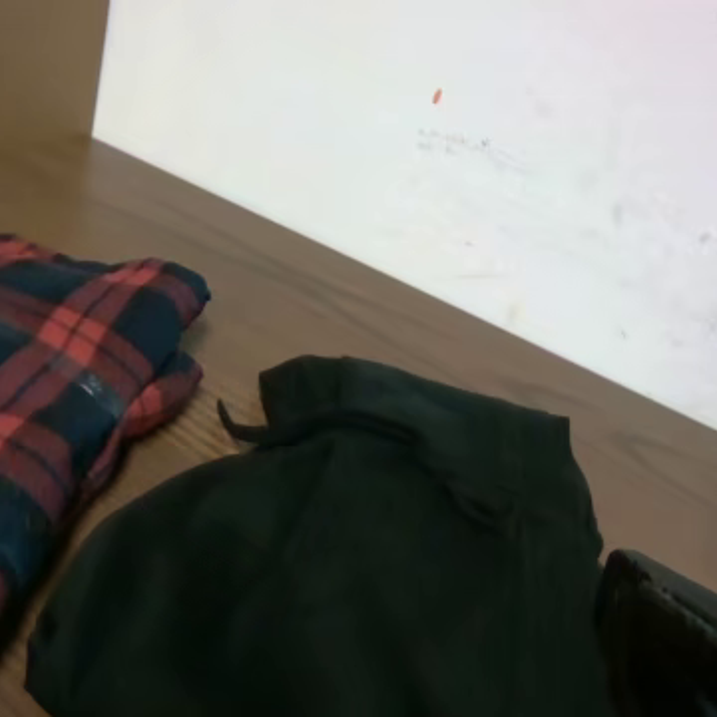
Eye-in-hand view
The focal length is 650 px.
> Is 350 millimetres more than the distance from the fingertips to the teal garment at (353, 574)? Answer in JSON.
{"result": true}
